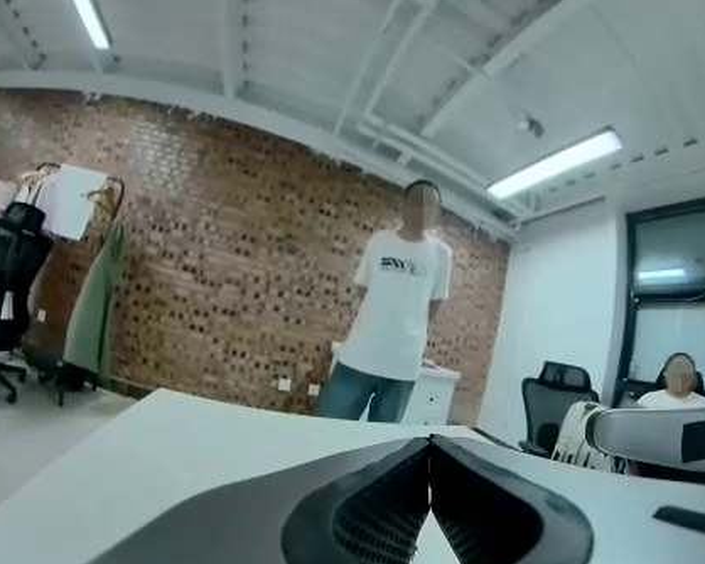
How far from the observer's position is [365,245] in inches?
91.48

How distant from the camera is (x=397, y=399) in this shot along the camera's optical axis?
1.098m

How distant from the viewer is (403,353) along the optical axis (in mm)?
1100

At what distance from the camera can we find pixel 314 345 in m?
2.122

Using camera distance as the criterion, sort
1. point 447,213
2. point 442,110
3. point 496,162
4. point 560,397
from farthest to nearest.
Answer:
point 447,213, point 496,162, point 442,110, point 560,397

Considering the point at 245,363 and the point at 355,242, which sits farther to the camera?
the point at 355,242

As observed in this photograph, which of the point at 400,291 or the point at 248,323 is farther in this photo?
the point at 248,323

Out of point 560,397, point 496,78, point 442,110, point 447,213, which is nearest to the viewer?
point 560,397

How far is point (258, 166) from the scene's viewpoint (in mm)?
2197

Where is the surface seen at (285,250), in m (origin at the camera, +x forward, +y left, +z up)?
(2.167, 0.548, 0.257)

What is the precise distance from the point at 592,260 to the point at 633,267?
0.439 m

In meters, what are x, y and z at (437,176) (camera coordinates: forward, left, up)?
(2.559, -0.859, 1.151)

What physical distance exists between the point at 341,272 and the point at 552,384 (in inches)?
71.33

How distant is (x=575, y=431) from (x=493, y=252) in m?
2.316

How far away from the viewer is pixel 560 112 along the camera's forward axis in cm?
135.5

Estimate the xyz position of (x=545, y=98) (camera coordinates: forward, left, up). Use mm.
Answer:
(1333, -1289, 1414)

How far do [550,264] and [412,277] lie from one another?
195.1 centimetres

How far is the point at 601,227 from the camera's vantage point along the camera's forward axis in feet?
5.294

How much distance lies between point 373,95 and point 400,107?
0.399 metres

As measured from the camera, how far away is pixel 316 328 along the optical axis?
2142mm

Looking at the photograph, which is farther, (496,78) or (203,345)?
(203,345)

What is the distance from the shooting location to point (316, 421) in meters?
0.539

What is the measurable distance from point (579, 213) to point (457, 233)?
130.2 centimetres
